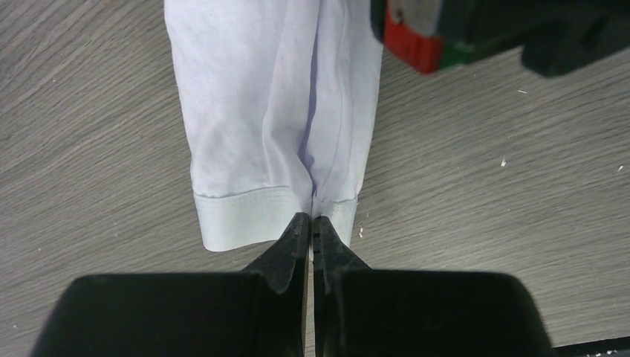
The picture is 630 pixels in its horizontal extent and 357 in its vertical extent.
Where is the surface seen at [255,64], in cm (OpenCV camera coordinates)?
(-2.6, -5.1, 14.2)

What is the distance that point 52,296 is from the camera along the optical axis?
24.4cm

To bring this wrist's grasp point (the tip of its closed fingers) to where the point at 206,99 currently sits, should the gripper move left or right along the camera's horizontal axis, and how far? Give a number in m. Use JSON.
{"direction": "left", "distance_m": 0.048}

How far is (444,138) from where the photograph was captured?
0.15m

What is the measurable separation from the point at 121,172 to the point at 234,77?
0.10 meters

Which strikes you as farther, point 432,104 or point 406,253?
point 406,253

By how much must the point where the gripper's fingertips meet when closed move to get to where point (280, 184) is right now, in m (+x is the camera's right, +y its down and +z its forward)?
(-0.014, -0.016, 0.009)

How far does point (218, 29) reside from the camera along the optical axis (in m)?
0.14

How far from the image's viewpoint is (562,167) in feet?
0.48

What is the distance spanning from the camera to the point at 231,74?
144mm

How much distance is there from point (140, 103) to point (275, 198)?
8.6 centimetres

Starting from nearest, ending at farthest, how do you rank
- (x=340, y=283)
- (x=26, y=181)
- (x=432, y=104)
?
(x=340, y=283) → (x=432, y=104) → (x=26, y=181)

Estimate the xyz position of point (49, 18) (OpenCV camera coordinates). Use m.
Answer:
(-0.129, -0.079, 0.155)

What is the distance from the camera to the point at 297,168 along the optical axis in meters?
0.15

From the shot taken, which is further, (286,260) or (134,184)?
(134,184)

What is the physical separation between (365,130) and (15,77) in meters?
0.19

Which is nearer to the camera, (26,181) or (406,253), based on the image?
(406,253)

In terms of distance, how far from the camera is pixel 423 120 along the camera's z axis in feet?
0.49

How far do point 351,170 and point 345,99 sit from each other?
0.106ft

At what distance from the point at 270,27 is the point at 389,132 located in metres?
0.07

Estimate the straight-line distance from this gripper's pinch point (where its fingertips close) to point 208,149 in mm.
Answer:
59

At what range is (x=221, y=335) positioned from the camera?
1.20 inches

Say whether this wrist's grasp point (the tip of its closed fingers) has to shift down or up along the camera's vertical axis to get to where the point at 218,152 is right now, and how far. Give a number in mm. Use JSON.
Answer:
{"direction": "up", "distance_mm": 32}

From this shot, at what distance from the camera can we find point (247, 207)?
16.8 centimetres

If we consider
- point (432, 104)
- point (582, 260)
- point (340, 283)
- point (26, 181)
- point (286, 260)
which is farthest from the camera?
point (26, 181)

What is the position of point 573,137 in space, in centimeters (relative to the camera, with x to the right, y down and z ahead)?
(11.6, -1.9, 14.2)

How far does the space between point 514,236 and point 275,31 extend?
6.09 inches
